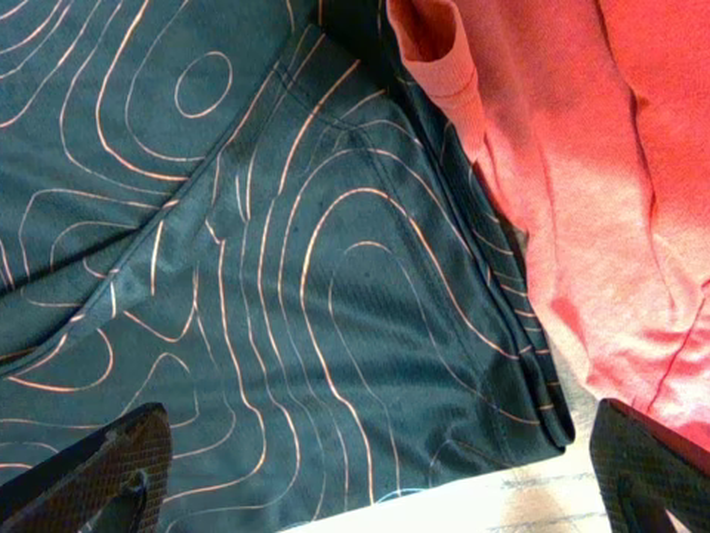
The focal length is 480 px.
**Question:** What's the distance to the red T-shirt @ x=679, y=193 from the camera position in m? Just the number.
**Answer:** 0.137

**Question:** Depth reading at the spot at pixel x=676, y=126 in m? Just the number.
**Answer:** 0.136

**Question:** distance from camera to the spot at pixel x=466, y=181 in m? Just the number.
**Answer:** 0.163

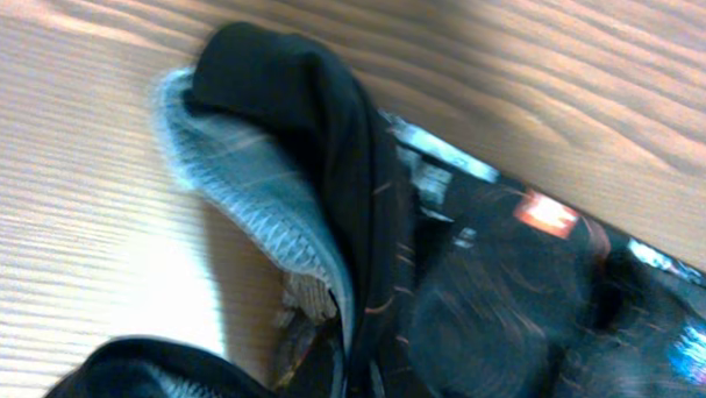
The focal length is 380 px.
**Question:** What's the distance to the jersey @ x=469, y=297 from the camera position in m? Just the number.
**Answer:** 0.208

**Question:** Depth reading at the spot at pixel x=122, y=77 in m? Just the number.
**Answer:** 0.178

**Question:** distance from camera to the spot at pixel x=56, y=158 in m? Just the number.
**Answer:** 0.178

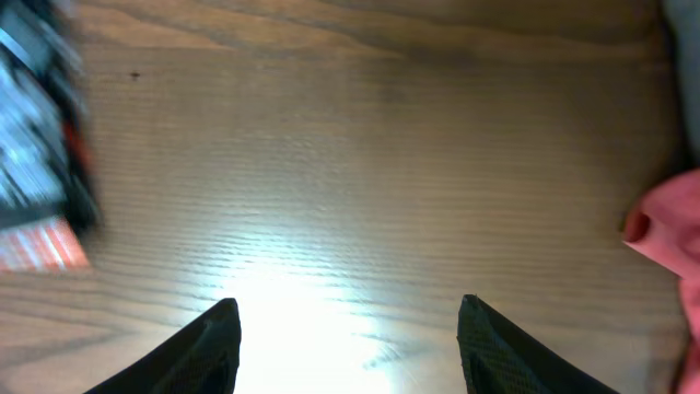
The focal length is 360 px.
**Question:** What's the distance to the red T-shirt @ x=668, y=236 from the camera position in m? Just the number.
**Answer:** 0.210

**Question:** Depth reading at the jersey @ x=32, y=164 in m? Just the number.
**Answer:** 0.215

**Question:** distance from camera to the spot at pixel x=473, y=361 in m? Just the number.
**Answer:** 0.084

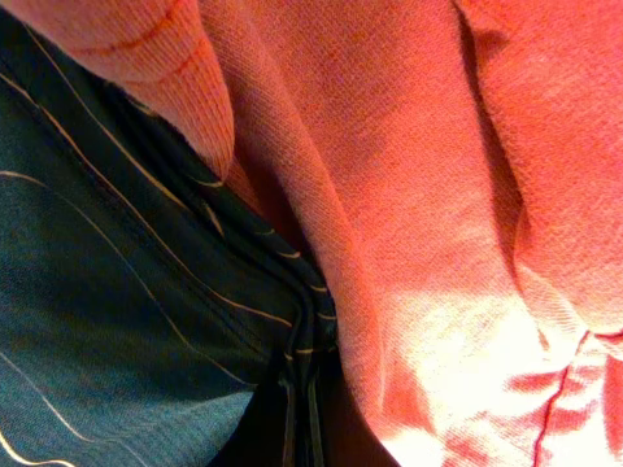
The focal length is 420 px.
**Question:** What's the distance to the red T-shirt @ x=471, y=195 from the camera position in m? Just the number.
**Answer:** 0.083

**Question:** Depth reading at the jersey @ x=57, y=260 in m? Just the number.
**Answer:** 0.083

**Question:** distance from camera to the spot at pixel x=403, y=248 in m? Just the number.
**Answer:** 0.088

